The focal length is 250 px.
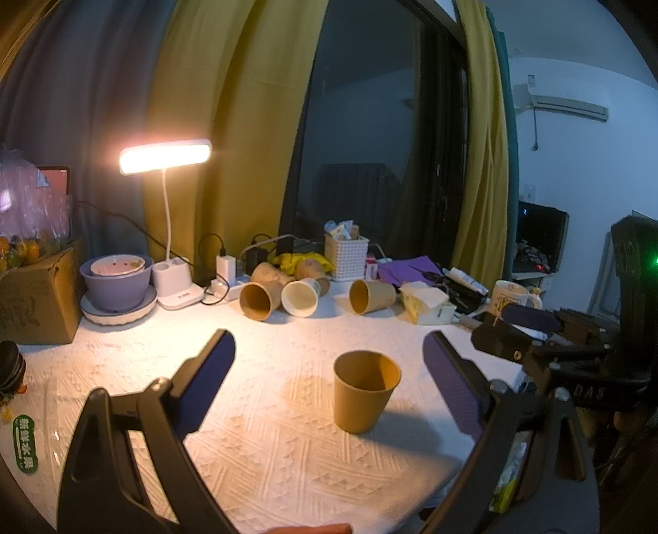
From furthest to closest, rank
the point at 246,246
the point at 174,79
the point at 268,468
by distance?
1. the point at 246,246
2. the point at 174,79
3. the point at 268,468

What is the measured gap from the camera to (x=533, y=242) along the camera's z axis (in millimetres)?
1388

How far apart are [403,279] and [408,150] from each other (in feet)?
2.45

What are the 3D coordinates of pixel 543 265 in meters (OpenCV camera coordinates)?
(1.487, -0.003, 1.267)

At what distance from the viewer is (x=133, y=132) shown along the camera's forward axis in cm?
33.0

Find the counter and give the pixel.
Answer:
(267, 443)

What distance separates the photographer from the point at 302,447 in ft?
0.69

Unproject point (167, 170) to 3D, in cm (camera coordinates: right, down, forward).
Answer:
(-31.5, -19.0, 39.9)

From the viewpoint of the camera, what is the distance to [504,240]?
1.03m

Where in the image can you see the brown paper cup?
[364,390]

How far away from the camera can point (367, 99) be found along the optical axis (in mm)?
824

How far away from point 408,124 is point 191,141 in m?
1.09

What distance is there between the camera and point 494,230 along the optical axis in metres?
1.05

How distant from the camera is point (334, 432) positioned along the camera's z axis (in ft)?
0.77

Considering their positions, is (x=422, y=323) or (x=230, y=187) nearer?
(x=422, y=323)

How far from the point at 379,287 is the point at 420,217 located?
855mm

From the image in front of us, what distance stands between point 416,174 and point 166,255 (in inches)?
46.53

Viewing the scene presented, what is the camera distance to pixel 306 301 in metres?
0.49

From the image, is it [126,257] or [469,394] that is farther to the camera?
[126,257]
